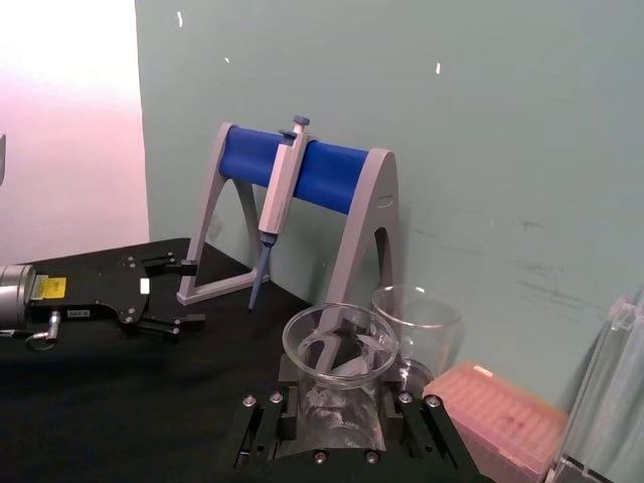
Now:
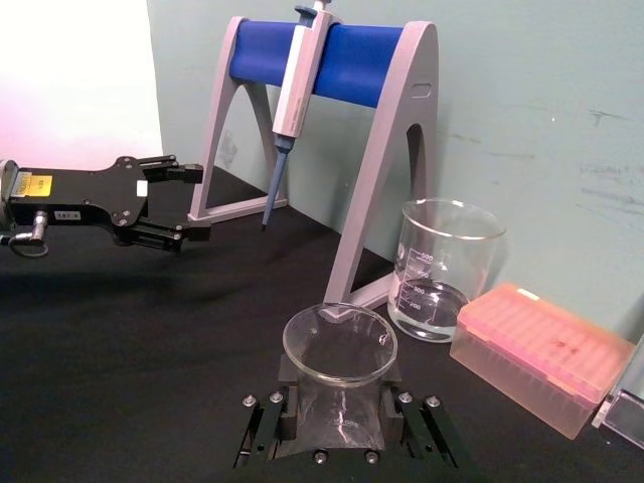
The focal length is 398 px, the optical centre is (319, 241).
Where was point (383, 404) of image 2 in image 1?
on the gripper
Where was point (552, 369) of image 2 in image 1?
[504, 443]
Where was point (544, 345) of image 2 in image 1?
[497, 420]
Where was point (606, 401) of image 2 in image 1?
[552, 469]
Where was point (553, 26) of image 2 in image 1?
[486, 153]
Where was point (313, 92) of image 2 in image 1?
[294, 195]
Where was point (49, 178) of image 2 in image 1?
[64, 280]
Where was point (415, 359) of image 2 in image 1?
hidden
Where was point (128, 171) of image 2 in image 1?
[132, 270]
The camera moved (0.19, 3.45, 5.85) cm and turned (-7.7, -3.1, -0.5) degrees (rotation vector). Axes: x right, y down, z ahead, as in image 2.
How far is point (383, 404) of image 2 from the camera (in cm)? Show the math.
Match in image 1: it moves with the camera, so can't triangulate
Depth: about 14.1 cm
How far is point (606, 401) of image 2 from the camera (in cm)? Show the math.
Match in image 1: (552, 469)
Lens distortion: small
Corrected for the turn = (552, 469) rotated by (7.7, 3.1, 0.5) degrees = (564, 411)
Disparity in x = 564 - 606 = -42 px
Pixels from centre = 564 - 319 = 245 px
Depth = (focal length * move right - pixels from centre * move ahead) / disparity = (398 * 0.19 - 245 * 5.85) / (-42) = (75.62 - 1433.25) / (-42) = -1357.63 / (-42) = 32.3 cm
